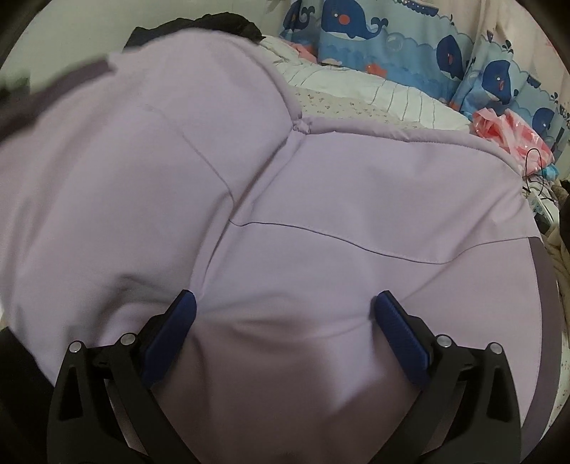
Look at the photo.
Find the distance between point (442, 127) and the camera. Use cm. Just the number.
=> 53.5
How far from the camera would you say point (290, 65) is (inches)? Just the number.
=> 27.6
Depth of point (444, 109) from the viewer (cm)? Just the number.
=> 56.7
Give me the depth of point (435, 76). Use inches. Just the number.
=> 24.9
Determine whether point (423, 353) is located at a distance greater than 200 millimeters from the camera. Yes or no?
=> no
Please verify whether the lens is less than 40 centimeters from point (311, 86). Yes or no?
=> no
